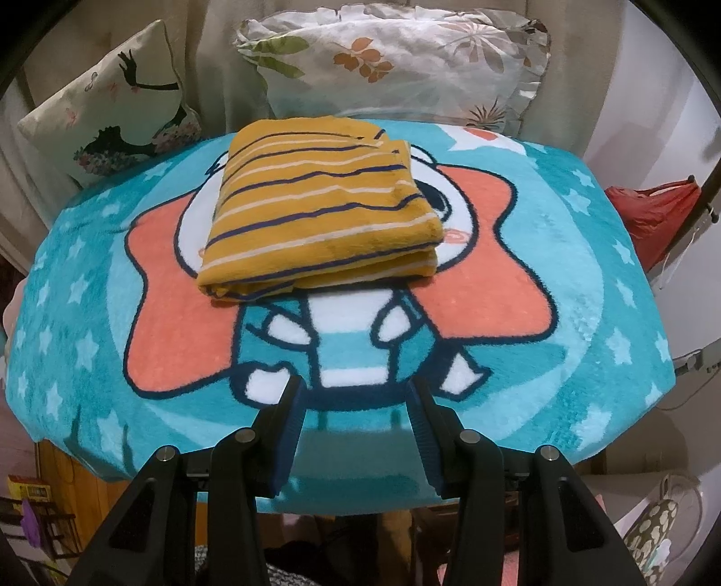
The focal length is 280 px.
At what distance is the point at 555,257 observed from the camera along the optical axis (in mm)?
263

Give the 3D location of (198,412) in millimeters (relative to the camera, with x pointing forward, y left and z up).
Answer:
(192, 131, -86)

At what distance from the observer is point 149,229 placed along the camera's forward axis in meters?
0.281

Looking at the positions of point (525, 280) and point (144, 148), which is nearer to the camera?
point (525, 280)

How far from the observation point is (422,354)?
21.8 cm

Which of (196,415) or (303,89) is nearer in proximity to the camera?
(196,415)

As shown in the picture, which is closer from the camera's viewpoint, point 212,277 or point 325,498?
point 325,498

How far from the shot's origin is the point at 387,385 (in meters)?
0.208

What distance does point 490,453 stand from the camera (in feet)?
0.214

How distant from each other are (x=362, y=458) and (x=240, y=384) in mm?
112

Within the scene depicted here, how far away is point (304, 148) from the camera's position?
0.227 m

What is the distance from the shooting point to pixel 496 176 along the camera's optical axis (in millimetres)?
319

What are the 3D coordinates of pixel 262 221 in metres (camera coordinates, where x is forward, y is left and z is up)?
(0.200, 0.073, 0.069)

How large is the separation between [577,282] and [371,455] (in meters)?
0.291

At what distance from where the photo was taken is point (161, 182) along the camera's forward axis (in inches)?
12.80

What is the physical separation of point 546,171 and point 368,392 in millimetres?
448

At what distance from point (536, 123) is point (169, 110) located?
0.653 metres

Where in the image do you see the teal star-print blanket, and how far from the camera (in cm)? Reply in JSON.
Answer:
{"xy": [586, 316], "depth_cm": 23.0}

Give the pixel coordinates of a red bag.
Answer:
(649, 217)
